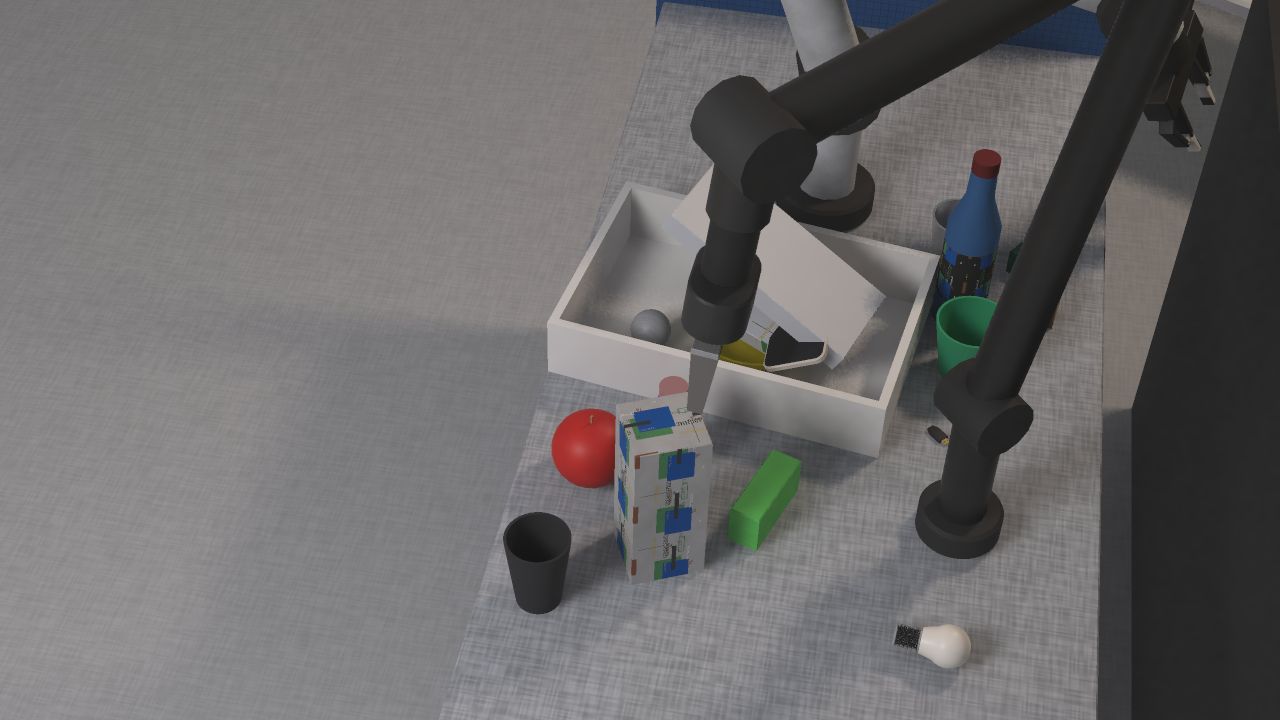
What's the distance from my viewpoint to the box @ (661, 487)? No need to be exact. Tell me briefly.
Answer:
6 ft.
depth from camera for the bulb @ (936, 643)
No need to be exact. Tell me briefly.
Answer:
About 6 ft.
Work out how far the bottle @ (971, 235) is from the camera's viewpoint. No need to be exact. Tell me briefly.
Answer:
Somewhere near 7 ft.
Depth reading at point (872, 375)? No need to be exact. Tell me briefly.
Answer:
About 7 ft from the camera.
Given point (739, 79) and point (775, 215), return the one closer to the camera. Tell me briefly.
Answer:
Point (739, 79).
Give the 3D distance separating the box @ (661, 487) and the ball @ (651, 327). No need to be exact. Tell me briefly.
Answer:
Close to 1 ft.
Tell me how far it is between the bottle @ (971, 235) and point (528, 404). No need to be exact. Tell me briefly.
Answer:
About 4 ft.
Is point (718, 437) nearer the camera than point (528, 404) is? Answer yes or no.
Answer:
Yes.
